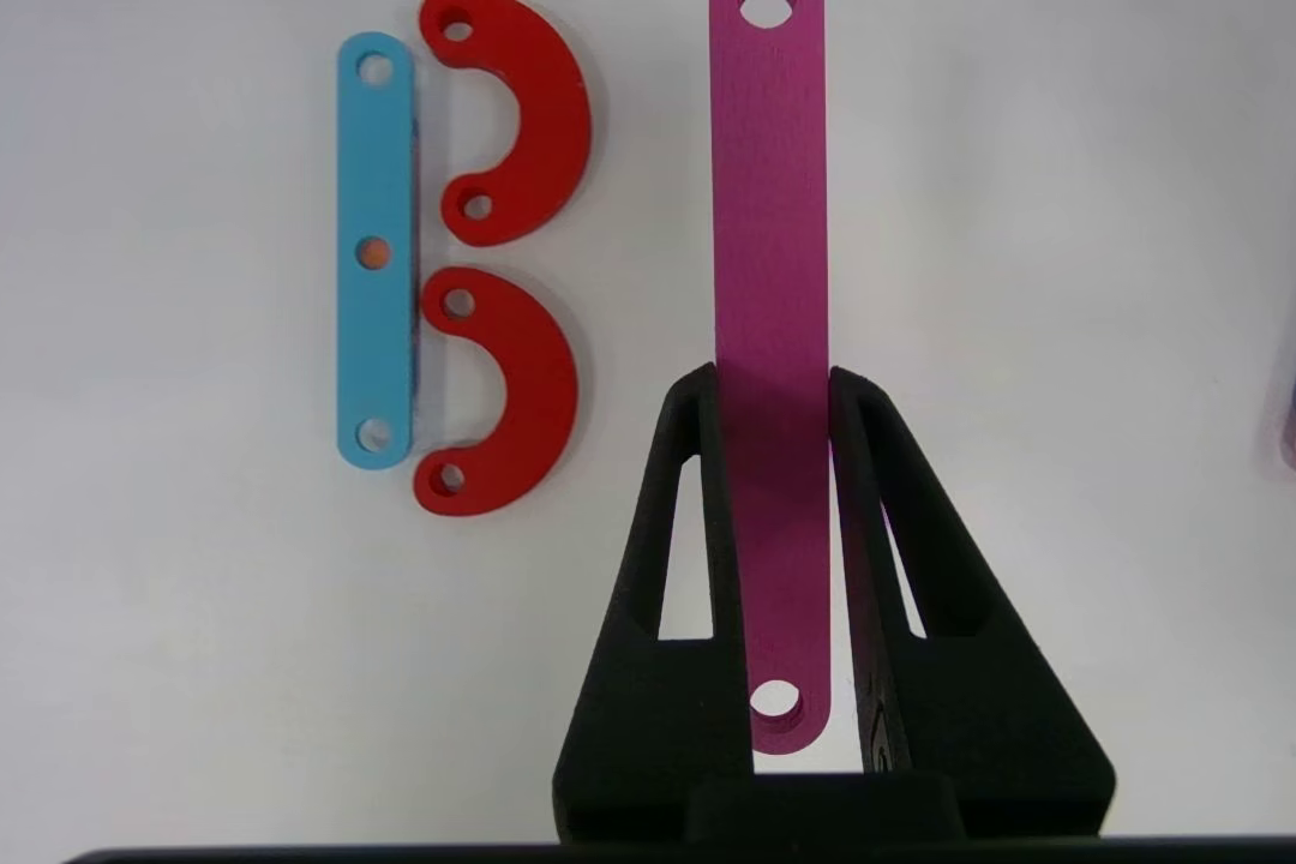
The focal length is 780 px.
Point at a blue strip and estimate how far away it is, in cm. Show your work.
Position in the image: (376, 106)
Edges: (337, 250), (415, 250)
Apparent span = 415 − 337 = 78 px
Actual span ≈ 2.1 cm
Depth = focal length × actual span ÷ apparent span = 780 × 2.1 ÷ 78 = 21.0 cm
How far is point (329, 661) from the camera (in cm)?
22.6
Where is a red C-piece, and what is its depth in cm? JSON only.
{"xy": [515, 46], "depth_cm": 22.0}
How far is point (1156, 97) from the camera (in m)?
0.244
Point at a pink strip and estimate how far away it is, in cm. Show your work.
Position in the image: (766, 61)
Edges: (721, 377), (827, 375)
Apparent span = √((827 − 721)² + (377 − 375)²) = 106 px
Actual span ≈ 1.8 cm
Depth = focal length × actual span ÷ apparent span = 780 × 1.8 ÷ 106 = 13.2 cm
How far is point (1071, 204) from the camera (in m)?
0.242
